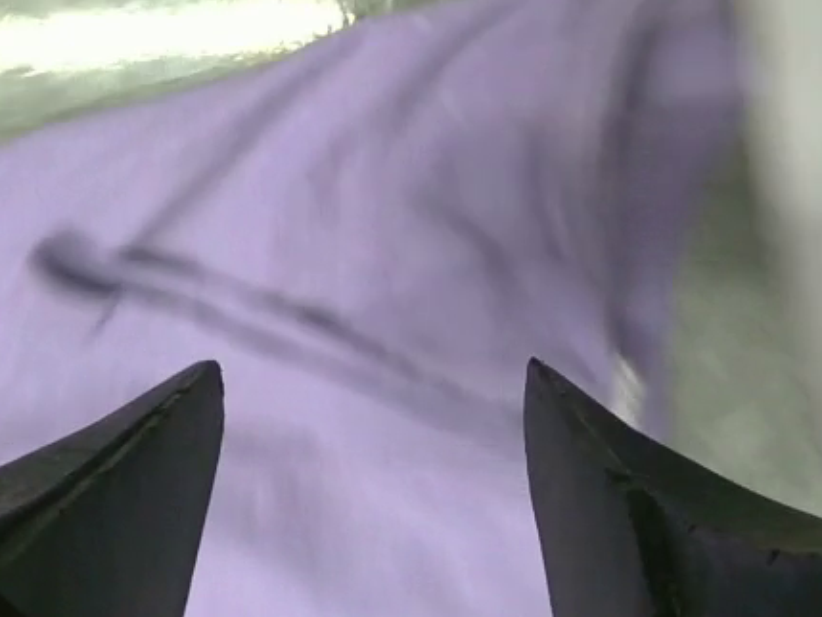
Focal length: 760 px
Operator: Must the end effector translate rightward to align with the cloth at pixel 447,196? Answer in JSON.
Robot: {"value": true}
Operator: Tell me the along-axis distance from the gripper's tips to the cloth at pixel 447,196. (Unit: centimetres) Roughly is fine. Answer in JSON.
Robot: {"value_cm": 6}
